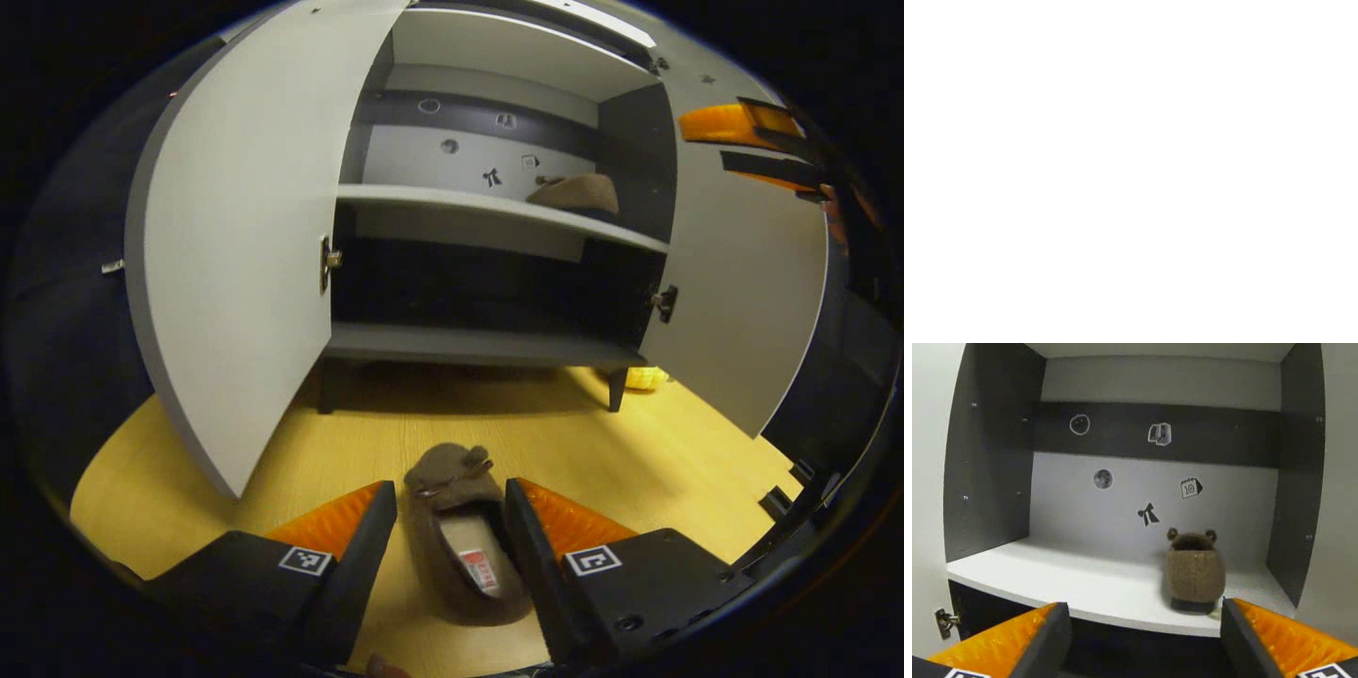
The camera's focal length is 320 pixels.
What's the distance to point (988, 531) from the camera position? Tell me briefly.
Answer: I'd say 51.6 cm.
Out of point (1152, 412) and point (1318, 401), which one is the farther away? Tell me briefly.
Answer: The more distant is point (1152, 412).
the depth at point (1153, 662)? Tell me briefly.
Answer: Estimated at 50.2 cm.
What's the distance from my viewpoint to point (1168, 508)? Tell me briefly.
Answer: 59.2 cm from the camera.
